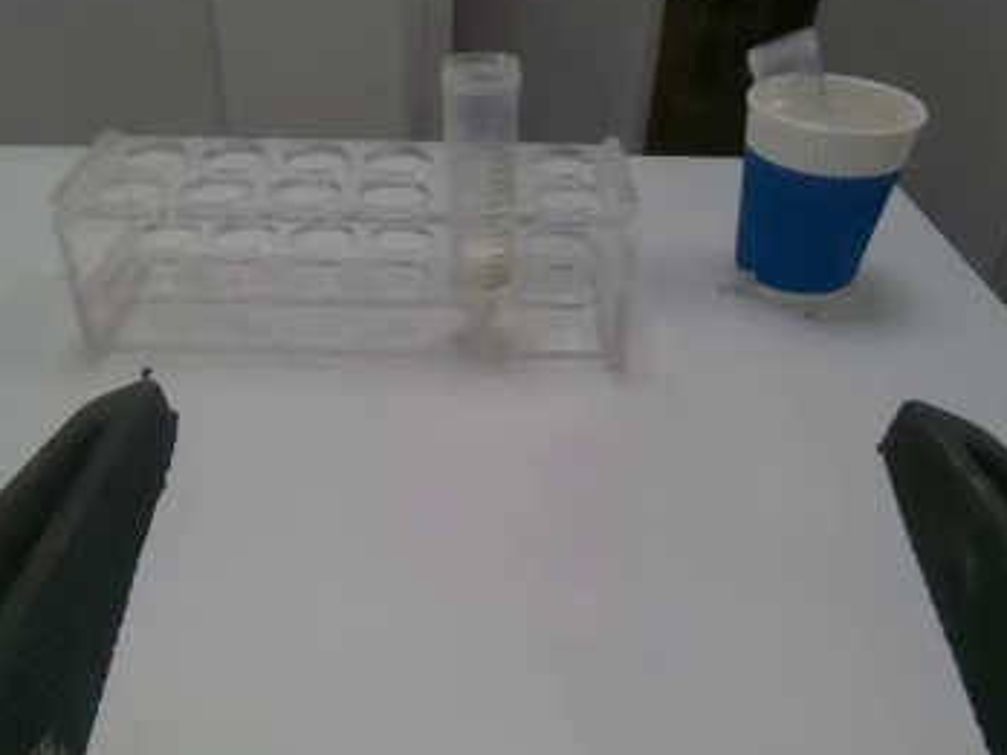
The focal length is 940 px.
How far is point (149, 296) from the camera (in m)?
0.440
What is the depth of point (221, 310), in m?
0.439
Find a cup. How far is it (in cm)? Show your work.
Location: (834, 125)
Edges: (822, 296), (840, 76)
Size in the image = sqrt((840 - 822)^2 + (296 - 76)^2) = 221 px
Real size ≈ 10.1 cm
Depth = focal length * real size / size in the image = 940 * 10.1 / 221 = 43.0 cm
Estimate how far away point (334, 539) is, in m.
0.330
